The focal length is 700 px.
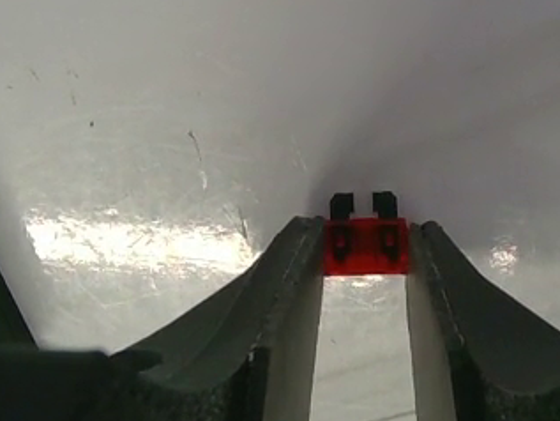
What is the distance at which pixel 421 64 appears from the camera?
0.443 ft

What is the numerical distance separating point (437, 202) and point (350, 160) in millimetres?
21

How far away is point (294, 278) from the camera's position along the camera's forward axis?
107mm

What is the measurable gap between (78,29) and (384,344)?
9.6 cm

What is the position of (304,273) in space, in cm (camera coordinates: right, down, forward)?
(0.4, 1.0, 11.2)

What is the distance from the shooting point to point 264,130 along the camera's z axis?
0.475 feet

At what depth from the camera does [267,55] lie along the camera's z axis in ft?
0.453

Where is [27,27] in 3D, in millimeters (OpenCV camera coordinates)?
(-49, -36, 141)

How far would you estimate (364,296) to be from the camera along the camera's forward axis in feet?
0.525

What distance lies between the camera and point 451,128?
140 millimetres

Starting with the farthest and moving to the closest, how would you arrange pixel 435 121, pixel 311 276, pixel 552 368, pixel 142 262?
pixel 142 262, pixel 435 121, pixel 311 276, pixel 552 368

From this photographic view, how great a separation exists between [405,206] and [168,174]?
0.167 ft

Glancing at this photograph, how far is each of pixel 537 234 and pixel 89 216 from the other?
3.87 inches

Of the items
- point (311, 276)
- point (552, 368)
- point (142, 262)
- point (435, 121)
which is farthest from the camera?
point (142, 262)

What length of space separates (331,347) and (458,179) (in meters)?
0.051

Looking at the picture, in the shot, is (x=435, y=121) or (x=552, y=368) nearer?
(x=552, y=368)

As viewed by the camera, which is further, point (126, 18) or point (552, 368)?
point (126, 18)

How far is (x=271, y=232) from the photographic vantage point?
0.155 meters

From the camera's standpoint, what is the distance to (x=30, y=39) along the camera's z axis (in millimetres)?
142

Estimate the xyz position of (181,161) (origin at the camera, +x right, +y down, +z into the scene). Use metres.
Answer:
(-0.020, -0.010, 0.150)

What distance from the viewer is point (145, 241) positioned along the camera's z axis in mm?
159

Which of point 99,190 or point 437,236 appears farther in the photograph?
point 99,190

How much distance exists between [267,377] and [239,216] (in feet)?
0.277
